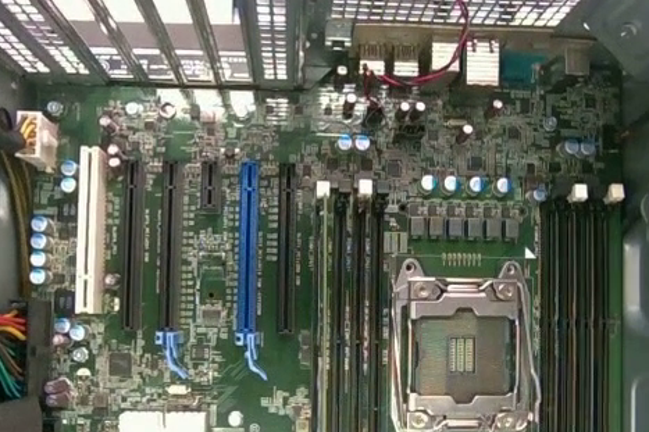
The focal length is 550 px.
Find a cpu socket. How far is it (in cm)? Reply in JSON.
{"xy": [460, 357], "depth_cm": 29.7}
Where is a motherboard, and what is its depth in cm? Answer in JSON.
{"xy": [325, 284], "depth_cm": 29.6}
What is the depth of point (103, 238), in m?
0.292
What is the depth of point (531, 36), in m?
0.275
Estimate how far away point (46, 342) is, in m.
0.282
